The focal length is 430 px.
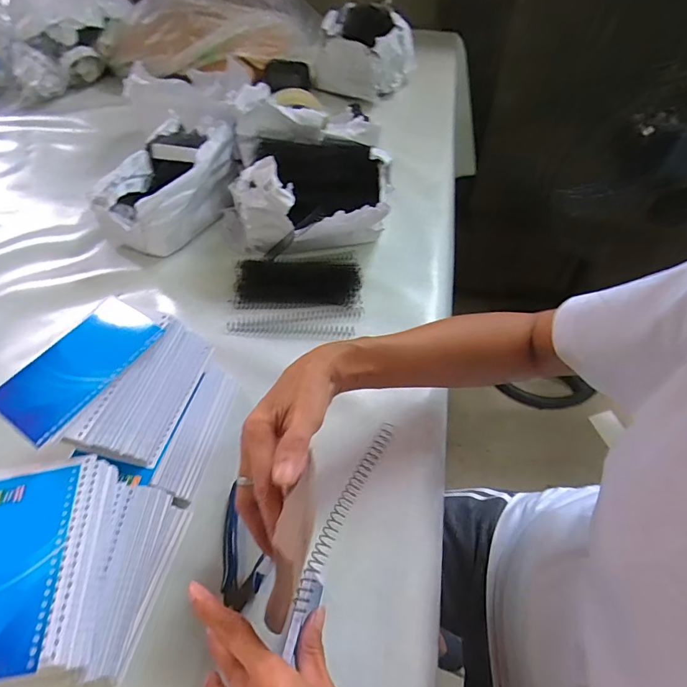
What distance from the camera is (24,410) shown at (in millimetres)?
342

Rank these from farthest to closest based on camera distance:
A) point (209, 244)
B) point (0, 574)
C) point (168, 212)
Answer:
point (209, 244)
point (168, 212)
point (0, 574)

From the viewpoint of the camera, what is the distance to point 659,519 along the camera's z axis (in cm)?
25.4

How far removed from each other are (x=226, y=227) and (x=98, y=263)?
0.185 metres

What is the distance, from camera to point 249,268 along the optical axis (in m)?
0.560

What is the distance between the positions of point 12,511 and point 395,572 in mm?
304

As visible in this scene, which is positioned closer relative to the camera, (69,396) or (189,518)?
(69,396)

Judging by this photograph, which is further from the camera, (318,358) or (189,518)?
(189,518)

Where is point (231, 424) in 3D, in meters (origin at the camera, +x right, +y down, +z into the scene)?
(-0.119, 0.087, 0.460)

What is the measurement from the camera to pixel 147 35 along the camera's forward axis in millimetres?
880

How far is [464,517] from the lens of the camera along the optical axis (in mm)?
527

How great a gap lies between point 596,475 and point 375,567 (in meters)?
1.213

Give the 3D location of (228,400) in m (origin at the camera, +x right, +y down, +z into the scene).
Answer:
(-0.124, 0.061, 0.464)

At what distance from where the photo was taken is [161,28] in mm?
850

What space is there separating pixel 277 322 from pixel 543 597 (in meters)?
0.392

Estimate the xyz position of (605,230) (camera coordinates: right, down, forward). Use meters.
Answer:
(0.614, -0.264, 1.015)

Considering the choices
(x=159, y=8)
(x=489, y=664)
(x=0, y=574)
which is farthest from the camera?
(x=159, y=8)

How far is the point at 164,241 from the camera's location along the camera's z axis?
57.8 centimetres

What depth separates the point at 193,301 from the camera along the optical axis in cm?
56.0

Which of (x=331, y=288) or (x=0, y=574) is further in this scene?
(x=331, y=288)

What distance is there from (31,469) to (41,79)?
2.833ft

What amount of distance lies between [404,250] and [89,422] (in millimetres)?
445

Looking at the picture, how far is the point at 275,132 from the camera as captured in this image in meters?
0.603
